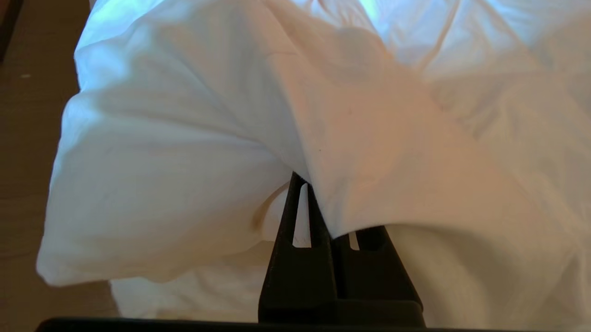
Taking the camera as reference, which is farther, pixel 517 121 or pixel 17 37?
pixel 17 37

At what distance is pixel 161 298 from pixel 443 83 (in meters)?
0.48

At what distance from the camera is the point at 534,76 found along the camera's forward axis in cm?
49.2

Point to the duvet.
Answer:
(194,139)

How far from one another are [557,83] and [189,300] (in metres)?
0.64

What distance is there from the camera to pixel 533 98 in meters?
0.46

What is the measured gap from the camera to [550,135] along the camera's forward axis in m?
0.43

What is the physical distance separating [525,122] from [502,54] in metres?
0.16

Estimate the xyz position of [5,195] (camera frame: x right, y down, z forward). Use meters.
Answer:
(-0.951, 0.081, 0.959)

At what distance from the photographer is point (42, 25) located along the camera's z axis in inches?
54.36

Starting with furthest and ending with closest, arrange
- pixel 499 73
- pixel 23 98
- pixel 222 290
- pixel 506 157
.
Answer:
pixel 23 98 → pixel 499 73 → pixel 506 157 → pixel 222 290

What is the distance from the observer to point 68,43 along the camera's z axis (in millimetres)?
1343

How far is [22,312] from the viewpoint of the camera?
2.631 feet

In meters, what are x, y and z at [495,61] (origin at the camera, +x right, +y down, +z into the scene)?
(0.334, -0.186, 0.505)

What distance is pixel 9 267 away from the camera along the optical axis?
0.85m

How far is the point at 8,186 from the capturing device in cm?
97.4

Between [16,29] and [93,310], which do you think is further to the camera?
[16,29]

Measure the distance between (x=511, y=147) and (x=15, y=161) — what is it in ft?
4.63
